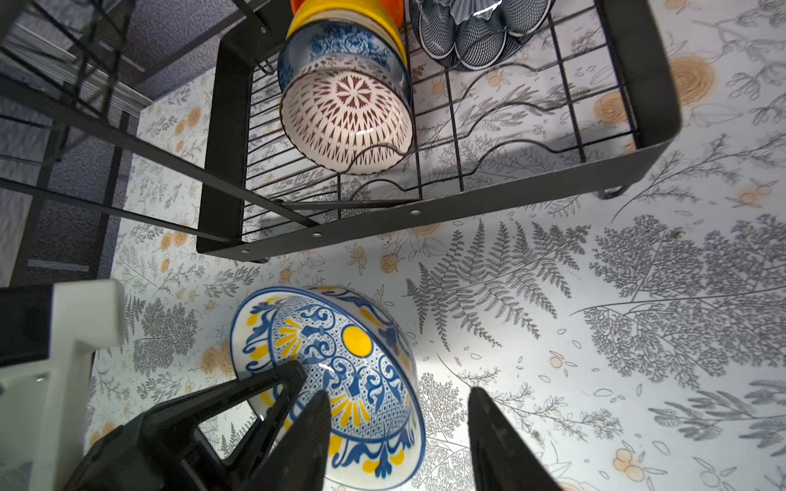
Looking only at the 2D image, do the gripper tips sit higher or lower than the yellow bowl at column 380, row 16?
In the 2D image, the gripper tips appear lower than the yellow bowl at column 380, row 16.

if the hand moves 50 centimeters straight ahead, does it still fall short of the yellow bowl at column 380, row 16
No.

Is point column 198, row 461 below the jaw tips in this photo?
Yes.

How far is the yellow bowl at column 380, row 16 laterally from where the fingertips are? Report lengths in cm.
1.5 centimeters to the left, approximately.

